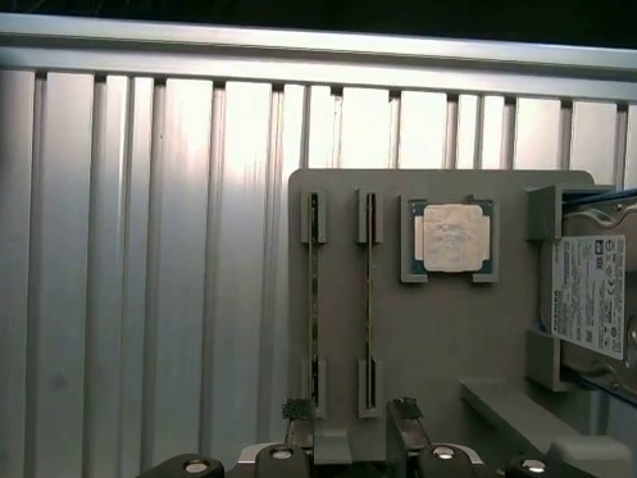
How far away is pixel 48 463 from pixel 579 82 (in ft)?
1.480

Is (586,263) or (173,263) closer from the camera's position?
(586,263)

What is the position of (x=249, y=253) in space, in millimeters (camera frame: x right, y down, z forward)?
(-47, 10, 343)

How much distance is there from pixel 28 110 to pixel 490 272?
0.325 m

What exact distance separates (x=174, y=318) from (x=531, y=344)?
240mm

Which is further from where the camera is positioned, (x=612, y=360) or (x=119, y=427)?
(x=119, y=427)

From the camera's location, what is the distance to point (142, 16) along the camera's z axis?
1.169m

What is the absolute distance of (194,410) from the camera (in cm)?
33.9

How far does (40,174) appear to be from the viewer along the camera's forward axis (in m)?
0.341

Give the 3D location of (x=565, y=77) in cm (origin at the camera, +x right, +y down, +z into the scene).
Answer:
(17.1, -11.2, 35.0)

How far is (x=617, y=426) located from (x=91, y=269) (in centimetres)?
38.3

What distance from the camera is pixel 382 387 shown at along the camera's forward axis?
333 mm

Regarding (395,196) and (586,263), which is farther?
(395,196)

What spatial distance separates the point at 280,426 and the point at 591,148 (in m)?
0.288

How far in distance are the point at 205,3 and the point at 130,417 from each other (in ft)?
3.443

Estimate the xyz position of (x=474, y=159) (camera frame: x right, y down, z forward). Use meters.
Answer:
(0.107, -0.054, 0.347)

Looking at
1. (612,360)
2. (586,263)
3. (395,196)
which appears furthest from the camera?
(395,196)

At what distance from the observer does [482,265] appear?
32.6 cm

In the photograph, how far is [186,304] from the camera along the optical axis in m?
0.341

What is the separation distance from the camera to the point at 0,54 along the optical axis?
1.122 feet

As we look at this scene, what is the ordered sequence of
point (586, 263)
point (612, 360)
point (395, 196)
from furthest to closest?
1. point (395, 196)
2. point (586, 263)
3. point (612, 360)

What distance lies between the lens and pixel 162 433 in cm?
33.9

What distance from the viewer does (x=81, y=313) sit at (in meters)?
0.340
